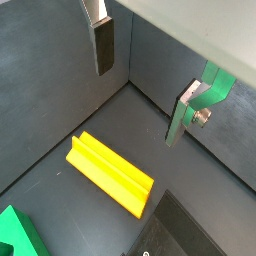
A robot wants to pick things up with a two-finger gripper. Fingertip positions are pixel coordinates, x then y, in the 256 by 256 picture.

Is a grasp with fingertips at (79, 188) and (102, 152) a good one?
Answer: Yes

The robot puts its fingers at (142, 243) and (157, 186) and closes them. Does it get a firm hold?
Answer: No

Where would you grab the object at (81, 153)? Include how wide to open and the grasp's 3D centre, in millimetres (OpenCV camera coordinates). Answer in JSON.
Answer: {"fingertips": [[90, 194], [110, 160]], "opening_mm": 58, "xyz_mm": [-43, 64, 277]}

